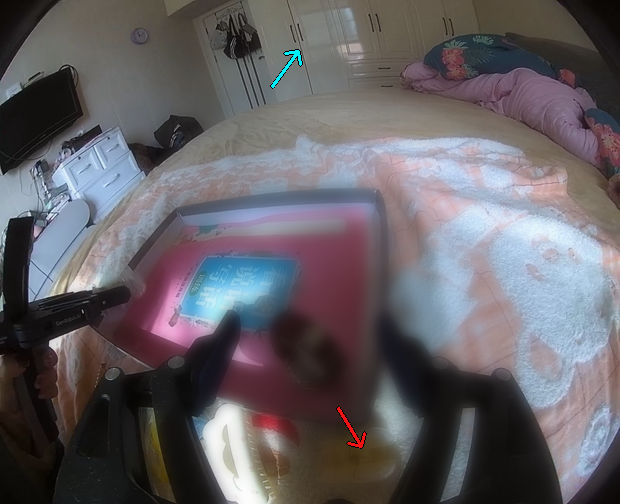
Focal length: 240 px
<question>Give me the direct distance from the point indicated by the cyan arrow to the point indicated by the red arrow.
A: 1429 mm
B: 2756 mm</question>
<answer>B</answer>
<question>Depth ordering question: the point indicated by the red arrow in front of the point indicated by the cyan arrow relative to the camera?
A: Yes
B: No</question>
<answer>A</answer>
